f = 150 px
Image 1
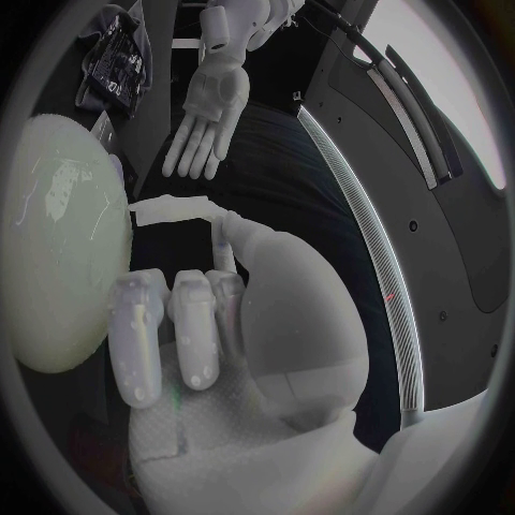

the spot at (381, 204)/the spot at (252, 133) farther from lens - the spot at (252, 133)
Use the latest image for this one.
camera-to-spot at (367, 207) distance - 1.117 metres
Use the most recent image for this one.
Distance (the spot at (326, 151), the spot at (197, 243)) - 1.876 metres
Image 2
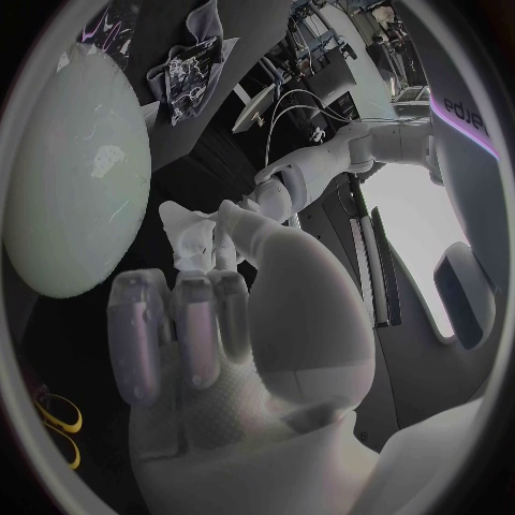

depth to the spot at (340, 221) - 1.773 metres
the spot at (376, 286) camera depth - 0.413 metres
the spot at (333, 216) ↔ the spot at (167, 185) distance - 2.092 metres
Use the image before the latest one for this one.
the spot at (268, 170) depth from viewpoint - 1.088 metres
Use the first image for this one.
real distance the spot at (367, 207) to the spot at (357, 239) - 0.280 metres
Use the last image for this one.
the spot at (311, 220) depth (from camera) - 2.290 metres
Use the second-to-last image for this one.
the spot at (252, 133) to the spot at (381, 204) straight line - 1.377 metres
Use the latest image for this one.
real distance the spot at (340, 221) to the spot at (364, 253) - 1.570 metres
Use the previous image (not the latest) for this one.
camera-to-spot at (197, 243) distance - 0.659 metres
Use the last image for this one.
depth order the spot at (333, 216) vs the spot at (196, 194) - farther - the spot at (333, 216)
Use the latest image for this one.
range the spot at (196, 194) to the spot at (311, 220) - 1.904 metres
